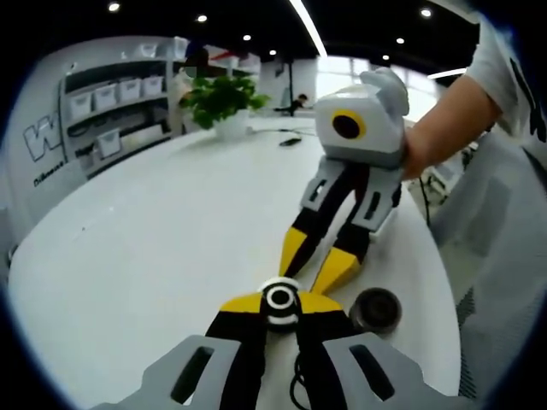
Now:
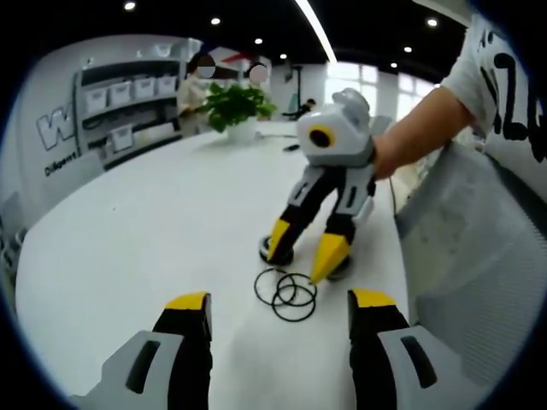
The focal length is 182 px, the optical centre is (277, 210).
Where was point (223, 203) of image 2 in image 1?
[205, 220]
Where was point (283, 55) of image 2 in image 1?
[272, 52]
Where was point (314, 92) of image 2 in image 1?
[306, 87]
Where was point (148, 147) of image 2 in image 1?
[136, 150]
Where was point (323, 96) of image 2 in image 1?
[315, 91]
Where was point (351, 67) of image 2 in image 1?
[342, 61]
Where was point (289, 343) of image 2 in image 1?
out of view
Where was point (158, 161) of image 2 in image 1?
[139, 166]
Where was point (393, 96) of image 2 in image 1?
hidden
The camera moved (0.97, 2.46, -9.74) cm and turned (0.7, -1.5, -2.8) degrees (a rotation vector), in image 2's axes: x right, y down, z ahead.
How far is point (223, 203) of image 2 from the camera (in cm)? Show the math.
Same point in image 1: (205, 220)
Lens distortion: small
Without the rotation = (205, 220) rotated by (-0.7, 1.5, 2.8) degrees = (210, 219)
Disparity in y = 219 − 203 = 16 px
Pixels from centre = 219 − 210 = 9 px
Depth = (focal length × move down − pixels from centre × move ahead) / disparity = (182 × 2.46 − 9 × (-9.74)) / 16 = (447.72 − (-87.66)) / 16 = 535.38 / 16 = 33.5 cm
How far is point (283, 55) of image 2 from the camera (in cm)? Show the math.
Same point in image 1: (272, 52)
Lens distortion: too large to triangulate
Depth by eye ≈ 354.3 cm
